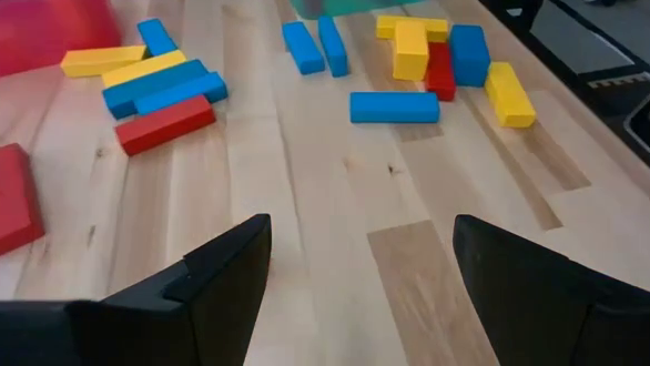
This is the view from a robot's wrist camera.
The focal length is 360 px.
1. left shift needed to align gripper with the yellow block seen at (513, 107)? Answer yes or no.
no
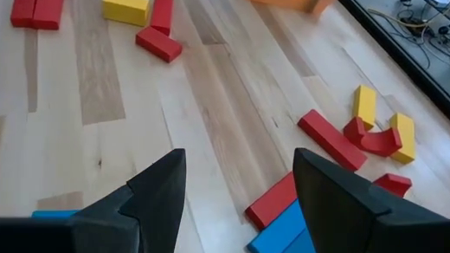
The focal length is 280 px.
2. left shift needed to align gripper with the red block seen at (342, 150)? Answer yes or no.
no
